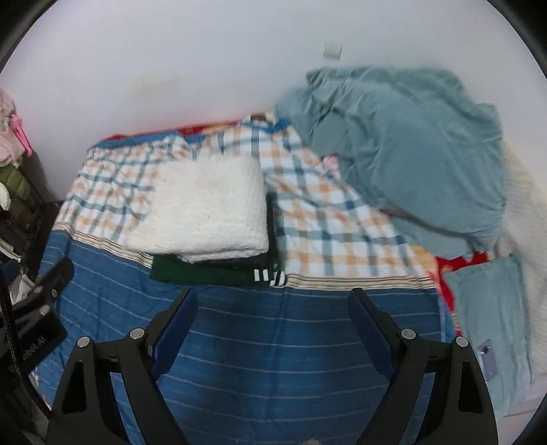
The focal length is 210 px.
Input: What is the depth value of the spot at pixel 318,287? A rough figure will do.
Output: 61 cm
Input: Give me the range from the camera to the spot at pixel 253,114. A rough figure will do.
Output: 108 cm
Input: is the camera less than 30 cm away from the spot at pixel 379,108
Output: no
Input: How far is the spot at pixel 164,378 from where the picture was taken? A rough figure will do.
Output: 43 cm
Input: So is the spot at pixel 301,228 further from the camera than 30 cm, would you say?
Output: yes
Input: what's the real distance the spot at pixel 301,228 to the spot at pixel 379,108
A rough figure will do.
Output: 56 cm
